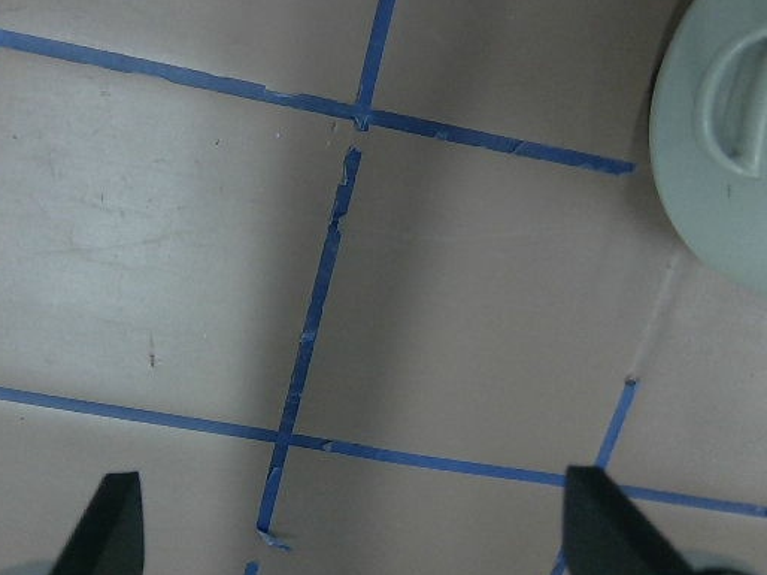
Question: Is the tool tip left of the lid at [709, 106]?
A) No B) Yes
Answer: B) Yes

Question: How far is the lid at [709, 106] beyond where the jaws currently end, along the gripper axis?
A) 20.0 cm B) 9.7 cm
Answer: A) 20.0 cm

